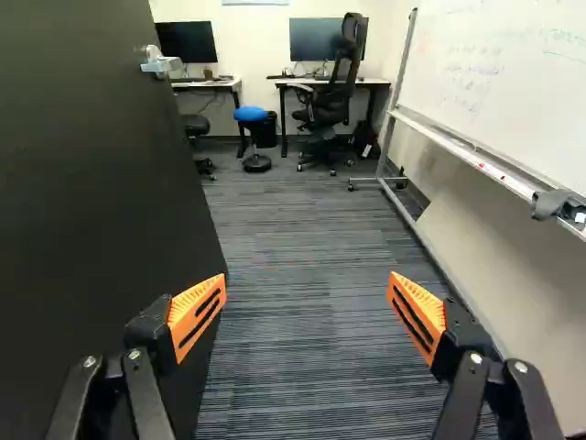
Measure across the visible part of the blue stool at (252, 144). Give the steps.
Actual size ≈ 60.6 cm
Edges: (249, 107), (255, 171)
Size in the image = sqrt((255 - 249)^2 + (171 - 107)^2) = 64 px
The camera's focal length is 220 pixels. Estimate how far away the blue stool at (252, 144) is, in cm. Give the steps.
Distance = focal length * actual size / size in the image = 220 * 60.6 / 64 = 208.3 cm
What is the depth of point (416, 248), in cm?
144.5
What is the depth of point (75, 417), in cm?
7.7
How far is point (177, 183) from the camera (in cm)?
66.6
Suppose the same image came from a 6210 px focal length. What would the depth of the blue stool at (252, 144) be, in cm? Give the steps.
Distance = focal length * actual size / size in the image = 6210 * 60.6 / 64 = 5880.1 cm
